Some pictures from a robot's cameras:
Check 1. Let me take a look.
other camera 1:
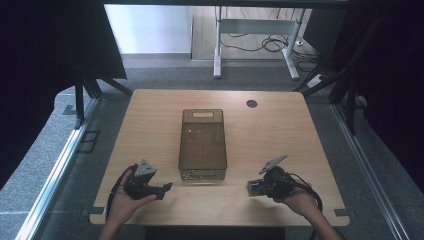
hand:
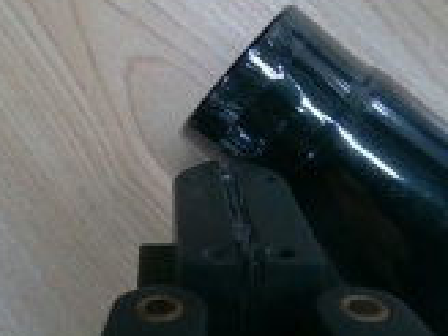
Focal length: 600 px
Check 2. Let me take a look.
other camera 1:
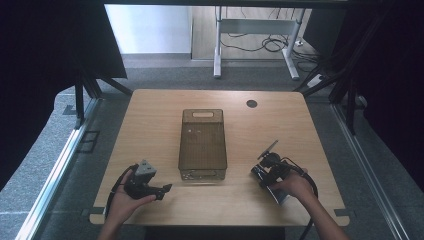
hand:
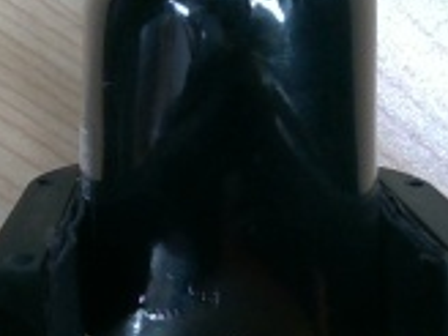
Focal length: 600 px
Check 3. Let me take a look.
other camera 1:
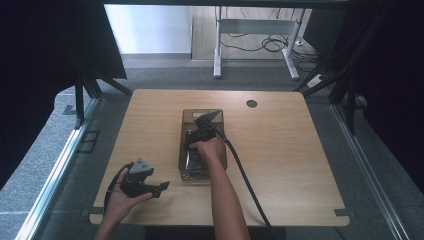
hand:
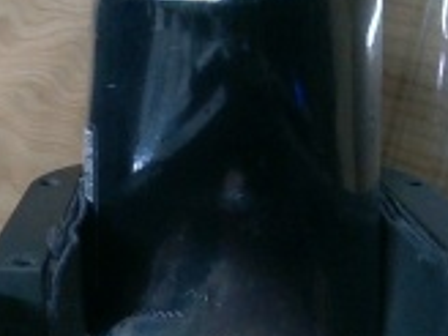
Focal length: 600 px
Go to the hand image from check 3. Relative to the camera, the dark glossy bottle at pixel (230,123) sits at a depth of 77 mm.
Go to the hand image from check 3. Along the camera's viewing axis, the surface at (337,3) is 77 mm out.
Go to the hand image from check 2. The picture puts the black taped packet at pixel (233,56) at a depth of 73 mm.
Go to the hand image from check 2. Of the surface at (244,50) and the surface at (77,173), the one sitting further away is the surface at (77,173).
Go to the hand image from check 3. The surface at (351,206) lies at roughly 82 mm from the camera.
